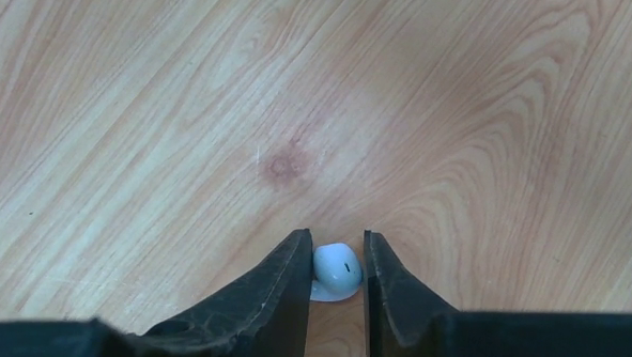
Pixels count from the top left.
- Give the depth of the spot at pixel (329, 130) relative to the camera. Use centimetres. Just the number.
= 15.8
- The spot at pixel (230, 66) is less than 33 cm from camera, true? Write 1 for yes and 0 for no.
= 1
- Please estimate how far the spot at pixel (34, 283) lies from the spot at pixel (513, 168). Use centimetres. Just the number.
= 16.3
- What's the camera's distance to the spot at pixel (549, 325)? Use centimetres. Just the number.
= 3.2
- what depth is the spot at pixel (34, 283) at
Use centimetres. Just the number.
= 14.9
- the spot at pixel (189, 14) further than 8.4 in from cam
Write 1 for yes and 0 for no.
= 0
